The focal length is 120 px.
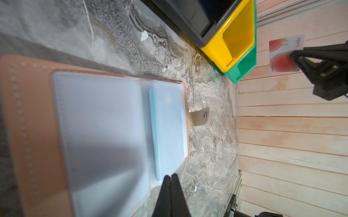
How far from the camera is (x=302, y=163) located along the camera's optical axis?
1.748ft

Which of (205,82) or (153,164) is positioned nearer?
(153,164)

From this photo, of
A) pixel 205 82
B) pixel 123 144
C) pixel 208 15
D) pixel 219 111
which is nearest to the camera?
pixel 123 144

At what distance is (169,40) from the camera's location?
152 mm

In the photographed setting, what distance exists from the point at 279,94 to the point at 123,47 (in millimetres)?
745

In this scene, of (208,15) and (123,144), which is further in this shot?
(208,15)

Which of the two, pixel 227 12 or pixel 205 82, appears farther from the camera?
pixel 205 82

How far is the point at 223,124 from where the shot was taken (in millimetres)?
364

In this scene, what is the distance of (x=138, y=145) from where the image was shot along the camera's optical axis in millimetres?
99

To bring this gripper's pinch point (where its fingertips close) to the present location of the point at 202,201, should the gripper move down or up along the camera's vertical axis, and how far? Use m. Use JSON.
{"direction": "down", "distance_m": 0.113}

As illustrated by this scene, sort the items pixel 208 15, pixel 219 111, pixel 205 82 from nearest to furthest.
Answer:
1. pixel 208 15
2. pixel 205 82
3. pixel 219 111

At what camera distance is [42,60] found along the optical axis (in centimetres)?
6.5

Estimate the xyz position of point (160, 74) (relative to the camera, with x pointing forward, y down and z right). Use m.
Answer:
(0.140, -0.040, -0.011)

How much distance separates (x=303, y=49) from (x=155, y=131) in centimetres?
34.0

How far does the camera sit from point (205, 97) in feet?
0.826

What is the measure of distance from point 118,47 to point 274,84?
751 millimetres

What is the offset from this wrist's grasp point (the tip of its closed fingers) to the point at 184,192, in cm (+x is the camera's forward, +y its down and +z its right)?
(8.8, 6.2, 2.2)

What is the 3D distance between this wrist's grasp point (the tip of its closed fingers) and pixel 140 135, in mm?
41

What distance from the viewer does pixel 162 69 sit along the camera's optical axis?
14.2 centimetres

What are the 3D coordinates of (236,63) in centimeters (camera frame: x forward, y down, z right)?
(24.8, -9.2, 13.5)

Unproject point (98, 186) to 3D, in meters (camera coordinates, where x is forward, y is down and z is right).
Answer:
(0.068, 0.039, -0.040)

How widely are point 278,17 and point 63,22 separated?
2.808 ft

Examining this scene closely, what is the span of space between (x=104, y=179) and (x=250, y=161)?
2.530 ft

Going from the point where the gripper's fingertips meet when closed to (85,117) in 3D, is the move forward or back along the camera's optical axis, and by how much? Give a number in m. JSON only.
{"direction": "back", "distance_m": 0.028}

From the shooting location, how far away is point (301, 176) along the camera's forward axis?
53.3 centimetres

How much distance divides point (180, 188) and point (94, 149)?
0.187ft

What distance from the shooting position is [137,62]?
0.114 metres
